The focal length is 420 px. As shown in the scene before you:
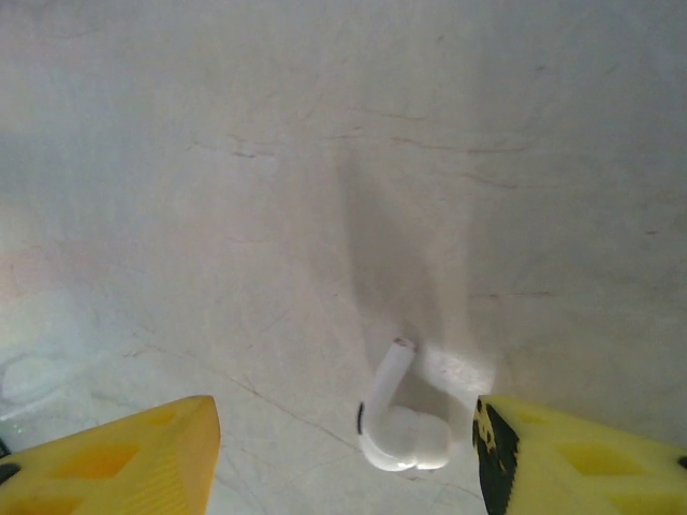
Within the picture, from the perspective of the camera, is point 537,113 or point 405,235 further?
point 405,235

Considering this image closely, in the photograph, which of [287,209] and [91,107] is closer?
[287,209]

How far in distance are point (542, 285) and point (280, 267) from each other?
72 millimetres

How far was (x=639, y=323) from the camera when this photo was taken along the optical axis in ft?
0.251

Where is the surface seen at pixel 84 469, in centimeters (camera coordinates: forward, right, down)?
(7.0, -4.2, 3.5)

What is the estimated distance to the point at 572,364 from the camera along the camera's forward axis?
8.4cm

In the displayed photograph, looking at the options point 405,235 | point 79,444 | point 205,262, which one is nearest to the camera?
point 79,444

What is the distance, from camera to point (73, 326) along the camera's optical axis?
227mm

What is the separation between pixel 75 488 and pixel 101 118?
15.2 cm

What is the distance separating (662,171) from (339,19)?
0.074m

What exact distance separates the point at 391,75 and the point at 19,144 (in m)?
0.217

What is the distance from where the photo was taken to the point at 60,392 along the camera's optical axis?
26.1 centimetres

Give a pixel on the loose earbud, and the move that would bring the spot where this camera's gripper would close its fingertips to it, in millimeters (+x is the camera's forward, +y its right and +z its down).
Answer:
(399, 435), offset (7, 13, 7)

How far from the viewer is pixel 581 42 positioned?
0.238 ft

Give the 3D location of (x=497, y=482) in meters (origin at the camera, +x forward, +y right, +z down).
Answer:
(0.080, 0.031, 0.043)

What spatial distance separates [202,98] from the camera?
0.130 meters

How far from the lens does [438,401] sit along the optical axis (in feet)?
0.343

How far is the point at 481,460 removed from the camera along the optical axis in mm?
88
